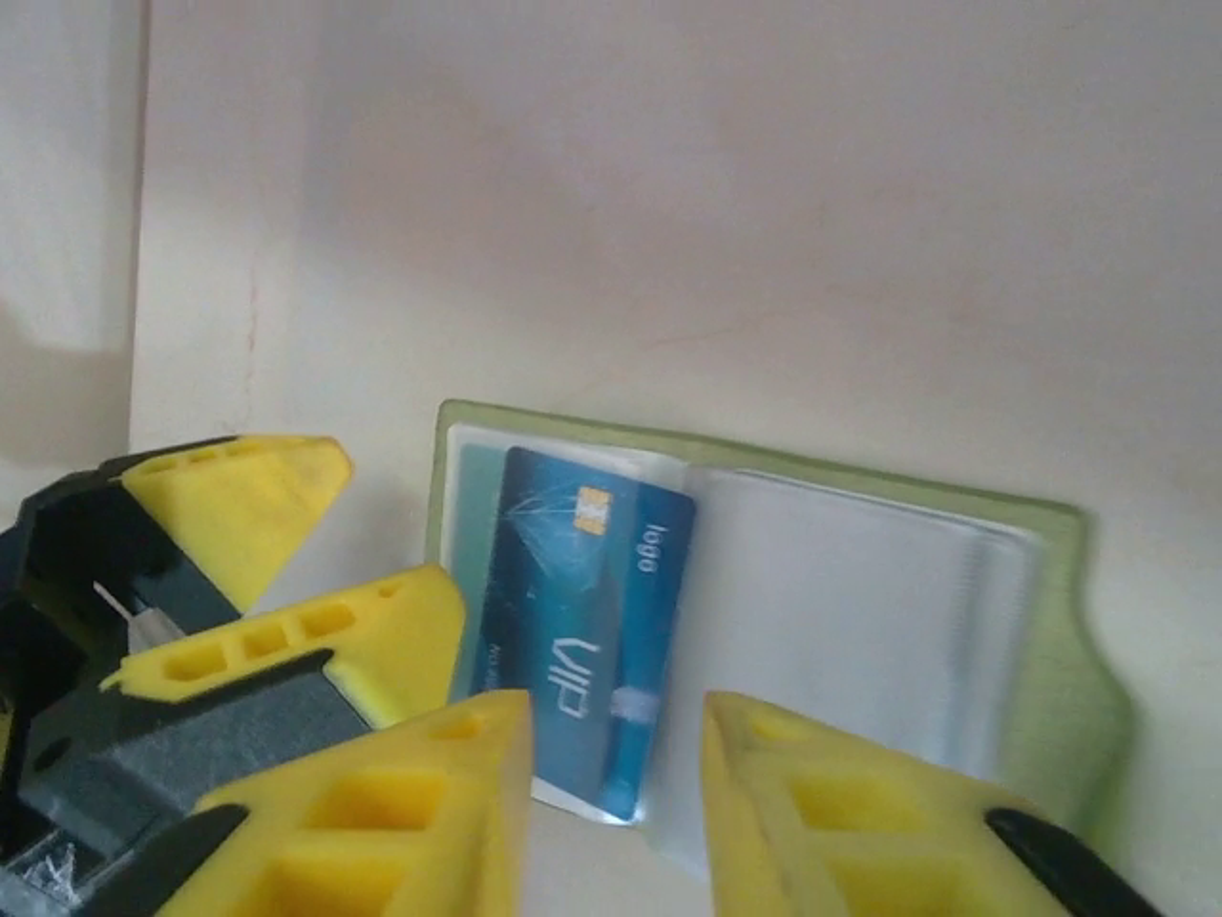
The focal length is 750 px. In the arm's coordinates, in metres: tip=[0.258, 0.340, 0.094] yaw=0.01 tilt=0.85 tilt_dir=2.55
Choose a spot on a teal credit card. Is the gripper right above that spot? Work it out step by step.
Teal credit card: at (592, 543)
Going straight down, the gripper lands at: (887, 616)
Error right in the image ~ -0.067 m
Error up in the image ~ 0.010 m
Image right, in the arm's axes = (cos(yaw), sin(yaw)) = (cos(0.01), sin(0.01)) = (1.000, 0.010)
Image up, in the arm's axes = (-sin(yaw), cos(yaw)) = (-0.010, 1.000)
Move = error right * image right + error up * image up = -0.067 * (1.000, 0.010) + 0.010 * (-0.010, 1.000) = (-0.067, 0.009) m
Goal = tip + move = (0.258, 0.340) + (-0.067, 0.009) = (0.191, 0.349) m
Distance to move = sqrt((-0.067)**2 + 0.009**2) = 0.068 m
Lined up (within 0.02 m)? 0.068 >= 0.02, so no
